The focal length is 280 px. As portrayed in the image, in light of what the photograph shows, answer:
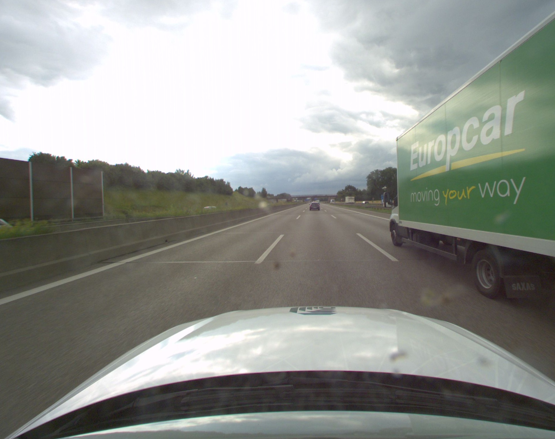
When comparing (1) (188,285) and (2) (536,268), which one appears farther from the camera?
(1) (188,285)

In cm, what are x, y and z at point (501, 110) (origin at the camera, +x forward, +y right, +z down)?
(325, 292, -140)

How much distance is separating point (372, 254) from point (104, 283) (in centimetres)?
628

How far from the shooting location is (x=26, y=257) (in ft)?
20.9

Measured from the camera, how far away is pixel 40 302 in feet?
16.6

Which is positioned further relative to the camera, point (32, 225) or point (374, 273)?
point (32, 225)

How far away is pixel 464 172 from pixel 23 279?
844 centimetres

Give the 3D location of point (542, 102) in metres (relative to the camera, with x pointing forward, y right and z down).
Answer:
(2.62, 2.85, -1.23)

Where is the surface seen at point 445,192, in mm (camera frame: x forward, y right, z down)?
(4886, 3144, -497)

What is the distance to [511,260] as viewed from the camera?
349 centimetres

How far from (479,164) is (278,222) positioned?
17819 mm

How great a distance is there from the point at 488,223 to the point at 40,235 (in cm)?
863

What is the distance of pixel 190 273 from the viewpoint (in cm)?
641

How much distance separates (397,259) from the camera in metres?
6.98

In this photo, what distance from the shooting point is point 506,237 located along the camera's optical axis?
330 centimetres

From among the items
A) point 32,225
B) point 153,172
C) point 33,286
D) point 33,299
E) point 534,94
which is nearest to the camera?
point 534,94

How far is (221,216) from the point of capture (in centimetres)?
1847

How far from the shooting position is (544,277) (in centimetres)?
295

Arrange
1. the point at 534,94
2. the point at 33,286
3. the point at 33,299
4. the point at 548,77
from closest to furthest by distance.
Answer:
the point at 548,77, the point at 534,94, the point at 33,299, the point at 33,286

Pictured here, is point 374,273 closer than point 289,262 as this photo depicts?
Yes

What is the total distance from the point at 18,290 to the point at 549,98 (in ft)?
28.0

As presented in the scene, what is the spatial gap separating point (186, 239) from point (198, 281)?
23.1ft

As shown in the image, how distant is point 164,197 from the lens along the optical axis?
75.2 metres
